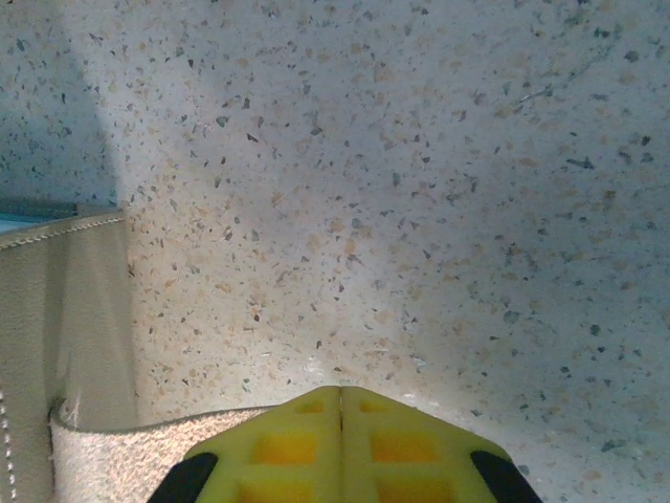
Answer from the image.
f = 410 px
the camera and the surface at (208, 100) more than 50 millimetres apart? Yes.
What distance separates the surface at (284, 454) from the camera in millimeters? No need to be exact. 72 millimetres.
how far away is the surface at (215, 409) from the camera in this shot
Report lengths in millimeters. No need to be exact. 140 millimetres.
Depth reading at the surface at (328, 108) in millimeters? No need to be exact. 110 millimetres.
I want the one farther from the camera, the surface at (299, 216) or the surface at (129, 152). The surface at (129, 152).
